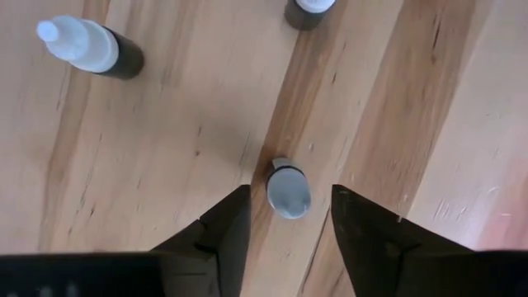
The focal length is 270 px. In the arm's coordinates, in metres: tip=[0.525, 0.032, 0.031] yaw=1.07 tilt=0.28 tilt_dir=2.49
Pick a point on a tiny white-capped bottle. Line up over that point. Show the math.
Tiny white-capped bottle: pixel (286, 186)
Spot straight below the gripper: (294, 194)
Offset right in the picture: about -0.004 m
Offset up in the picture: about 0.005 m
Picture right, in the arm's axes = (cos(yaw), sin(yaw)) = (cos(1.07), sin(1.07)) = (0.480, 0.877)
Picture up, in the arm's axes = (-sin(yaw), cos(yaw)) = (-0.877, 0.480)
Move = offset right * picture right + offset up * picture up = -0.004 * (0.480, 0.877) + 0.005 * (-0.877, 0.480) = (-0.006, -0.001) m
New position = tip + move = (0.525, 0.032) + (-0.006, -0.001) = (0.519, 0.031) m
Distance to move = sqrt((-0.006)^2 + (-0.001)^2) = 0.006 m
Already lined up (within 0.02 m)? 0.006 < 0.02, so yes
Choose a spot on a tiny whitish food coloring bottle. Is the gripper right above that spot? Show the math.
Tiny whitish food coloring bottle: pixel (81, 41)
Spot straight below the gripper: (294, 194)
Offset right in the picture: about -0.074 m
Offset up in the picture: about 0.056 m
Picture right, in the arm's axes = (cos(yaw), sin(yaw)) = (cos(1.07), sin(1.07)) = (0.480, 0.877)
Picture up, in the arm's axes = (-sin(yaw), cos(yaw)) = (-0.877, 0.480)
Move = offset right * picture right + offset up * picture up = -0.074 * (0.480, 0.877) + 0.056 * (-0.877, 0.480) = (-0.085, -0.038) m
New position = tip + move = (0.525, 0.032) + (-0.085, -0.038) = (0.440, -0.006) m
Distance to move = sqrt((-0.085)^2 + (-0.038)^2) = 0.093 m
Lined up (within 0.02 m)? 0.093 >= 0.02, so no
